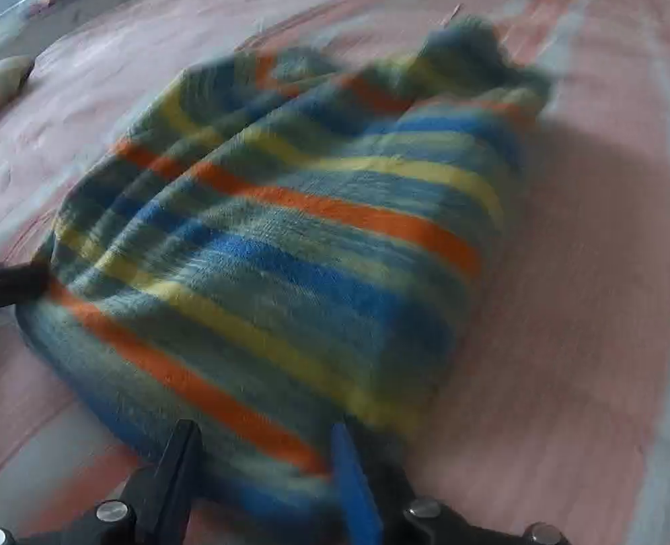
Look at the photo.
Now determine: point (332, 449) or point (161, 498), which is farther from the camera?
Answer: Point (332, 449).
i need the depth for point (282, 220)
Answer: 0.137 m.
i need the depth for point (374, 182)
Answer: 0.140 m.
Length of the straight line joining point (374, 182) and point (161, 498)?
Answer: 0.114 m.
What's the z-distance of point (205, 223) from the camera?
Answer: 0.149 m.
Say the depth of point (428, 268).
Answer: 0.115 m.
Estimate depth: point (512, 494).
Answer: 0.092 m.
Q: distance between point (512, 494) and point (282, 220)?
Answer: 0.109 m.
